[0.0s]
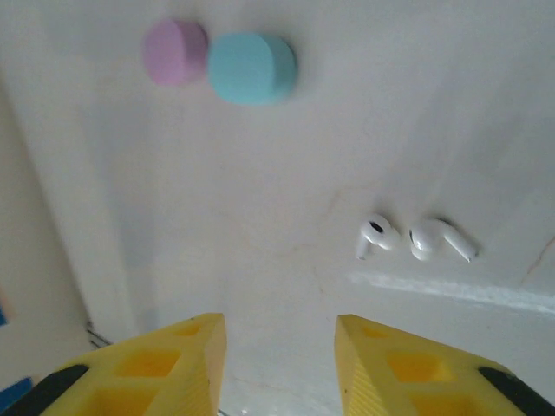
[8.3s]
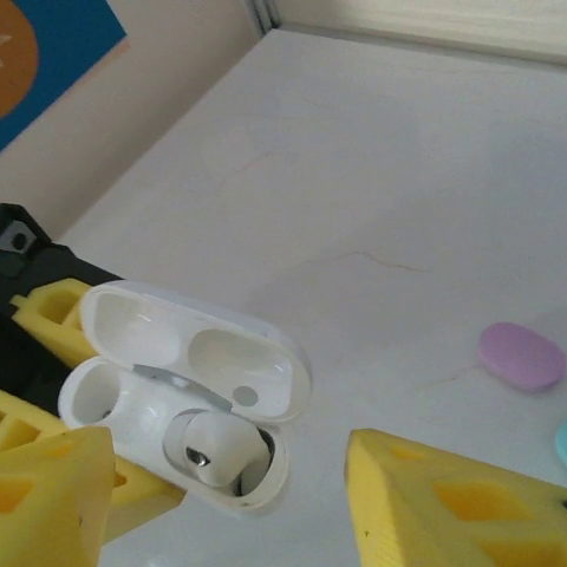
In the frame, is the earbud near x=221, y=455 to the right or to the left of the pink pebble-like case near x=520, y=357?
left
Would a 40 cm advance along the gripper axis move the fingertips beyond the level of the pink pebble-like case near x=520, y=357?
yes
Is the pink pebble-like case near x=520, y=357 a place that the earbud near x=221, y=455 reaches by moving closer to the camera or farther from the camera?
farther
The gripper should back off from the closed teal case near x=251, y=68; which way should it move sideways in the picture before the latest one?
right
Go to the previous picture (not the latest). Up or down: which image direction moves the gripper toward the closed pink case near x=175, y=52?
up
